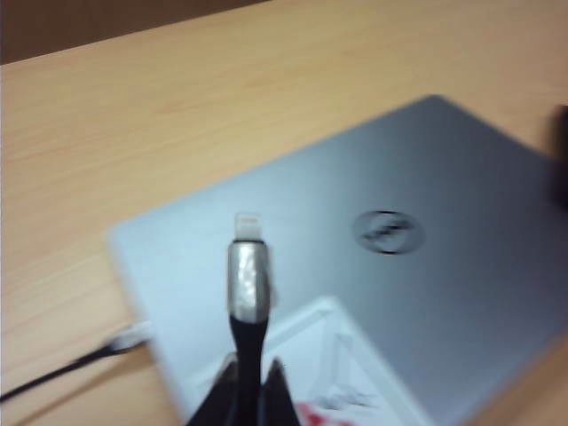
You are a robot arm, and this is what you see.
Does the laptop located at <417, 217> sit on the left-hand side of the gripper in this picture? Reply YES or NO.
NO

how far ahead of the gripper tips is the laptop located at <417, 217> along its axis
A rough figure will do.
About 19 cm, forward only.

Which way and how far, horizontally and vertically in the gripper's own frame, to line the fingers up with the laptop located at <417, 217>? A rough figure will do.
Move 10 cm to the right and 6 cm down.

